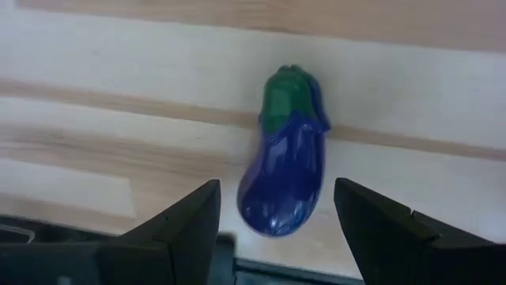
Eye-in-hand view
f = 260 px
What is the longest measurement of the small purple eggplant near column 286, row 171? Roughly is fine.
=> 70 mm.
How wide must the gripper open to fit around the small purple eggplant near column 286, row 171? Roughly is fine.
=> 27 mm.
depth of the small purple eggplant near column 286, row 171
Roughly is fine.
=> 101 mm.
